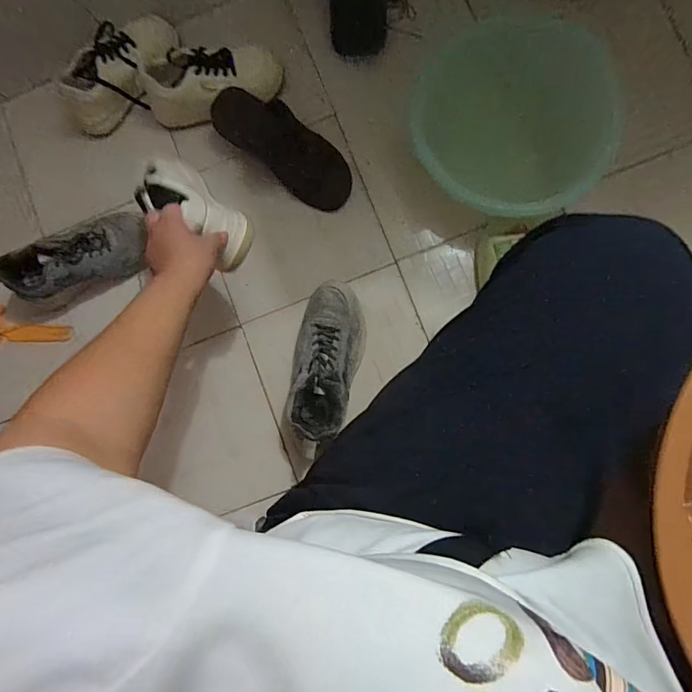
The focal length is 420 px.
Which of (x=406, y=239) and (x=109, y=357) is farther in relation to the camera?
(x=406, y=239)

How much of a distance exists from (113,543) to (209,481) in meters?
0.596

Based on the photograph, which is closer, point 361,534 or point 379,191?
point 361,534

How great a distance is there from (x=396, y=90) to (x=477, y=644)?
33.79 inches

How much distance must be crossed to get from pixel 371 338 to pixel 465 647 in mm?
589

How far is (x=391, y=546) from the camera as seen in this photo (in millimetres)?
281

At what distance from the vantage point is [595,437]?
0.338 metres

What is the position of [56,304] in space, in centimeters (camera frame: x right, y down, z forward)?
(-54.7, -7.8, 80.2)

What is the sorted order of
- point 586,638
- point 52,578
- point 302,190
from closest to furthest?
point 52,578 → point 586,638 → point 302,190

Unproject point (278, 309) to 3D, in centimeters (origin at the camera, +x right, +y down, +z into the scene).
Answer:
(-12.3, -6.6, 77.4)

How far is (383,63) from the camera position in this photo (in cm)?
79.7

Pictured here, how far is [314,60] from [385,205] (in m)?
0.318

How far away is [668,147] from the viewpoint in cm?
77.2

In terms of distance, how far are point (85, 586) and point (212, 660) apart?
6.6 centimetres

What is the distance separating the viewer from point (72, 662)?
0.149 meters

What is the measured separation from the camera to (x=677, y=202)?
2.549 ft

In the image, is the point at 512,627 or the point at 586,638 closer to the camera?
the point at 512,627

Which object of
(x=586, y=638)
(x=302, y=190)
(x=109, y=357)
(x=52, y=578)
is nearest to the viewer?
(x=52, y=578)

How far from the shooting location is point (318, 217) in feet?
2.484

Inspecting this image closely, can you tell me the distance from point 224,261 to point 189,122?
39.5 centimetres

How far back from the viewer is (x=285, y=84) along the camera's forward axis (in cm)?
79.3

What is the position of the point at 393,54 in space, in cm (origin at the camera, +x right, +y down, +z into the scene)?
(8.9, -54.6, 79.2)

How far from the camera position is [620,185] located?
31.66 inches
